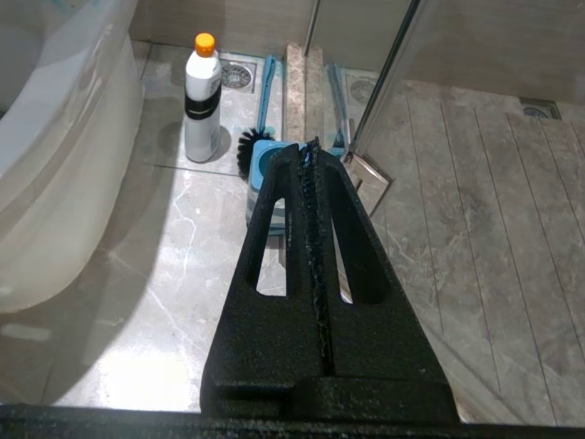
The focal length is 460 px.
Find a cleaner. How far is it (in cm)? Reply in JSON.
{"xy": [202, 101], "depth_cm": 79.5}
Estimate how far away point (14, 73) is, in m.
0.697
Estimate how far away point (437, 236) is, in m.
0.822
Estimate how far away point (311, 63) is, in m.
1.026
